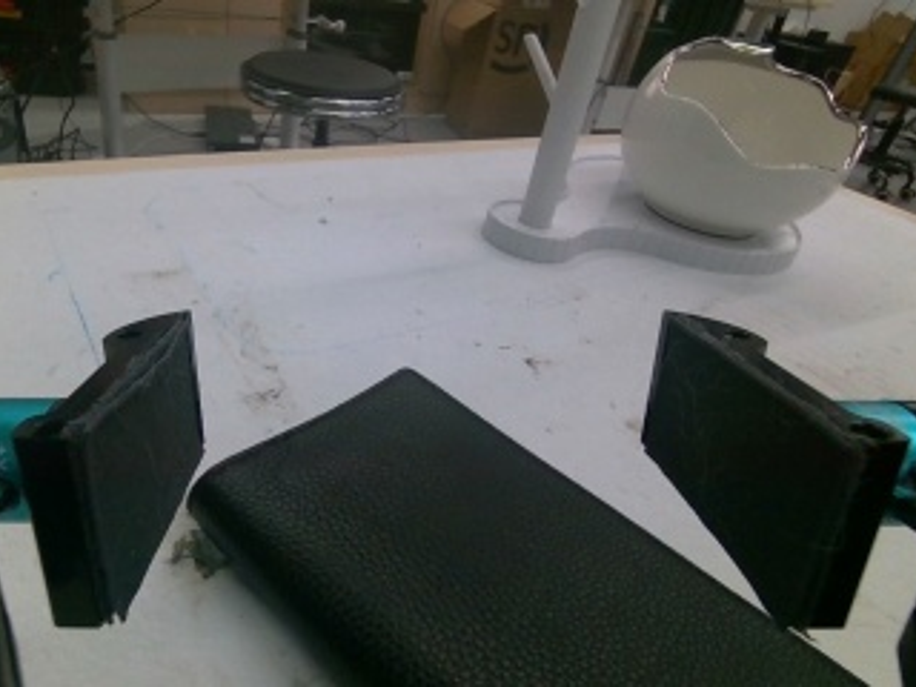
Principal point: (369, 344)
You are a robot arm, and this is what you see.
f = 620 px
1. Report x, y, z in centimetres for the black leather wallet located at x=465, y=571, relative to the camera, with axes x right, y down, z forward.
(2.5, 6.0, 16.3)
